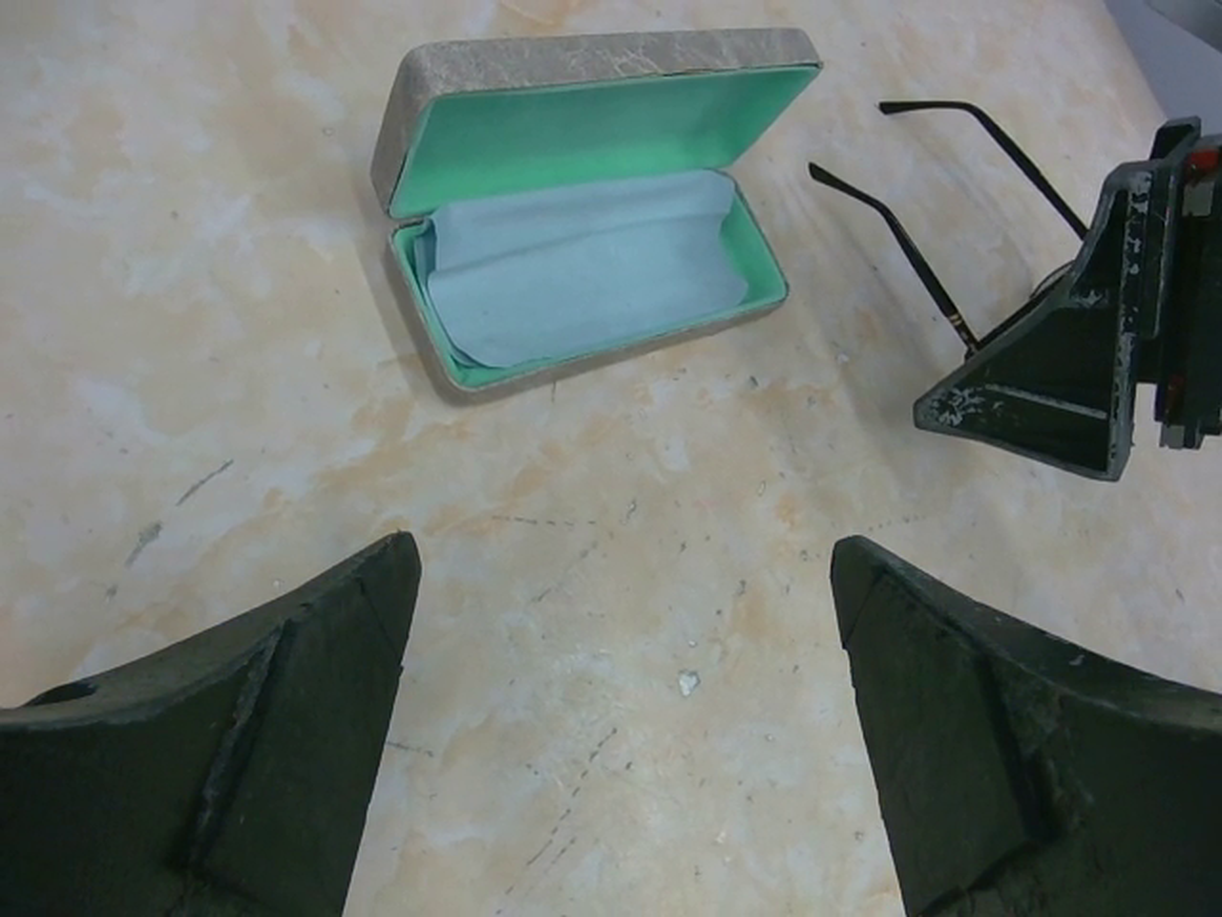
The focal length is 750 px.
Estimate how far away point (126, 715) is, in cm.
6.5
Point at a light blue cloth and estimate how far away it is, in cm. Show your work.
Location: (583, 268)
Endpoints: (571, 188), (594, 350)
Apparent size = √((594 - 571)² + (350 - 188)²) = 164 px
Physical size ≈ 6.1 cm
Distance = focal length · physical size / apparent size = 750 · 6.1 / 164 = 27.9 cm
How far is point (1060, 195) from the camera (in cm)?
48.0
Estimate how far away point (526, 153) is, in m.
0.26
